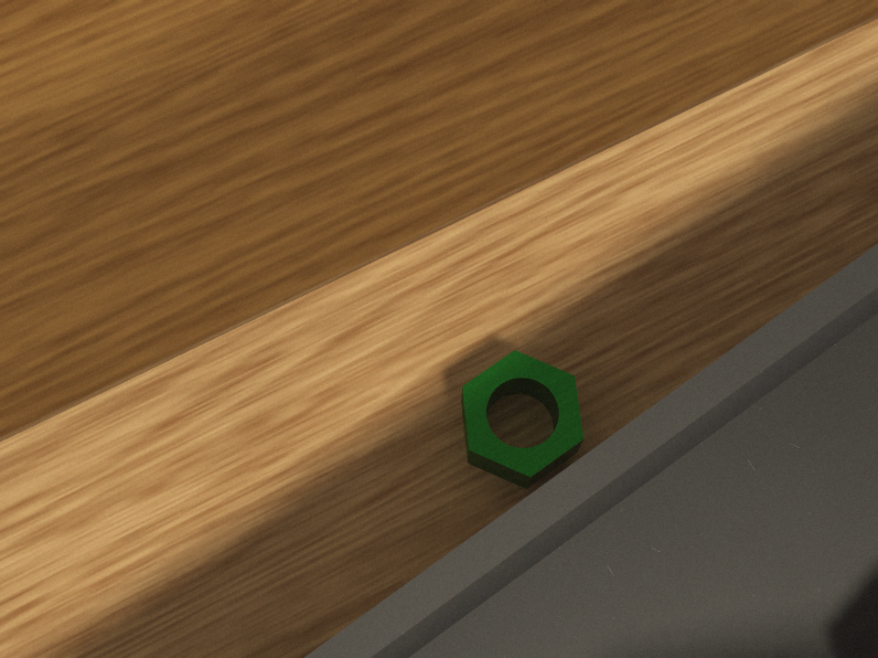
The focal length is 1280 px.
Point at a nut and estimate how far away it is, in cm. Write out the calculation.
Location: (538, 387)
Edge pixels: (462, 394), (580, 445)
Size in the image = √((580 − 462)² + (445 − 394)²) = 129 px
Physical size ≈ 3.6 cm
Depth = focal length × physical size ÷ size in the image = 1280 × 3.6 ÷ 129 = 35.7 cm
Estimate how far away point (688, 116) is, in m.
0.41
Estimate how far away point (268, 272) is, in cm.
123.0
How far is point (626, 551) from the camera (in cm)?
35.9
